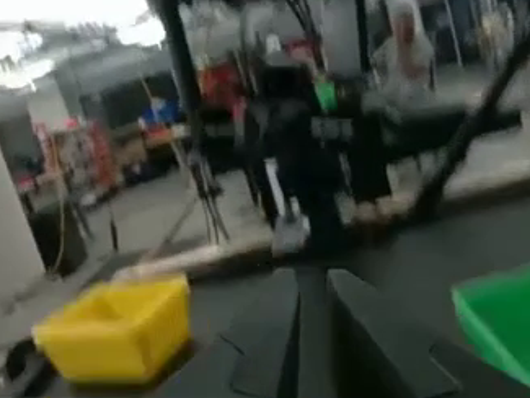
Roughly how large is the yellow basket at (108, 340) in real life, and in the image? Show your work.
Physical size: about 17.6 cm
Edges: (35, 342), (188, 327)
Apparent size = sqrt((188 - 35)^2 + (342 - 327)^2) = 154 px
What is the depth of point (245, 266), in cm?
72.9
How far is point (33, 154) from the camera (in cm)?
433.3
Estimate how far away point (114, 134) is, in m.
4.45
